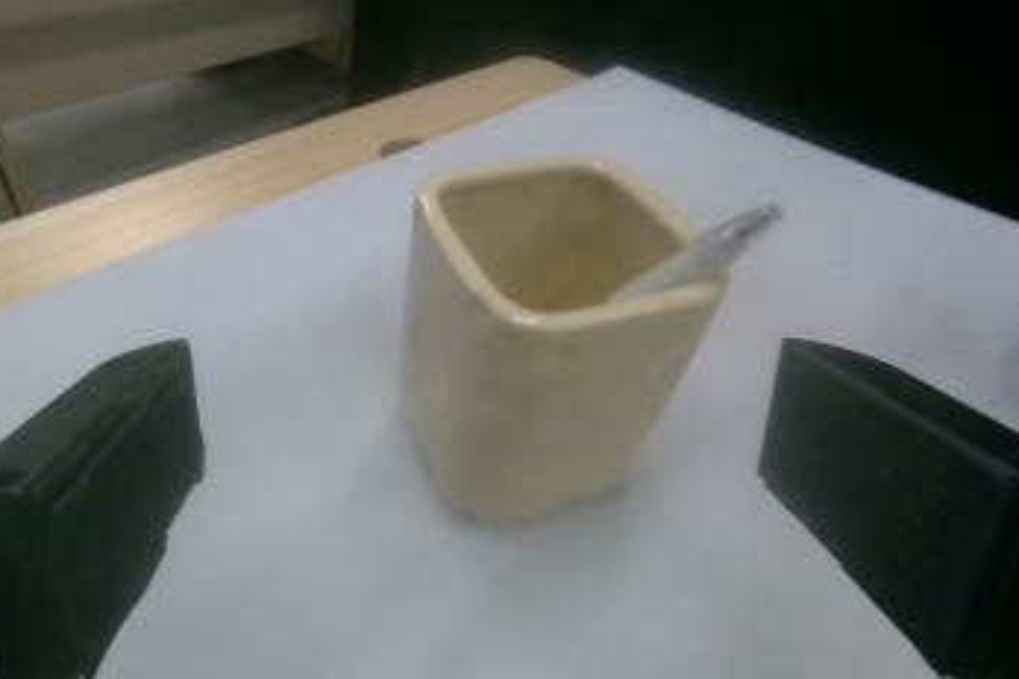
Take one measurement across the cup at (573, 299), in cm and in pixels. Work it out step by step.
Real size: about 13.0 cm
Edge pixels: (518, 519), (607, 169)
Size in the image = sqrt((607 - 518)^2 + (519 - 169)^2) = 361 px
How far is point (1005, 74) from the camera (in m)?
0.568
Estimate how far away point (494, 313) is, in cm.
16.7
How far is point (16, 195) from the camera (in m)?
1.355
